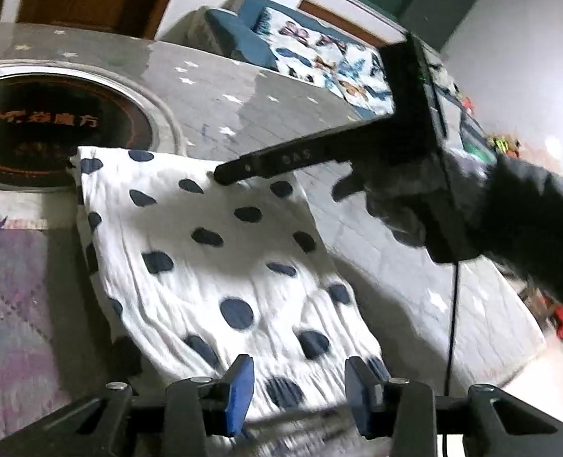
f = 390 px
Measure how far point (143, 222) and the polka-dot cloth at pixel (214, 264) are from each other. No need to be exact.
5 centimetres.

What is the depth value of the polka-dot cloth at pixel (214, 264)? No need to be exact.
23 centimetres.

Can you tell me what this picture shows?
A black gripper with a cable hanging from it reaches toward a white cloth with dark spots lying on a grey surface, with blue-tipped gripper fingers along the bottom edge.

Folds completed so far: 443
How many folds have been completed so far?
443 folds.

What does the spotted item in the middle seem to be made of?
It seems to be made of soft fabric.

